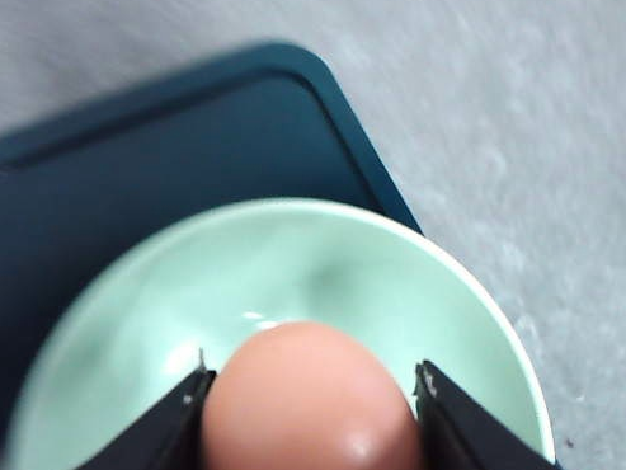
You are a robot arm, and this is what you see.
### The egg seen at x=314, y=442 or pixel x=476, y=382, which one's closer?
The egg seen at x=314, y=442, I think.

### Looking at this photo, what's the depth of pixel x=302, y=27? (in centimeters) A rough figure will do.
Looks like 25 centimeters.

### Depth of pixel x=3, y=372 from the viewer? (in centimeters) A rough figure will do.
Around 19 centimeters.

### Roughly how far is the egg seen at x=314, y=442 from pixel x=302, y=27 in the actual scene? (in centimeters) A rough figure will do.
Somewhere around 20 centimeters.

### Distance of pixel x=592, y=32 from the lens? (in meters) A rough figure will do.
It's 0.28 meters away.

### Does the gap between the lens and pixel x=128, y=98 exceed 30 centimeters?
no

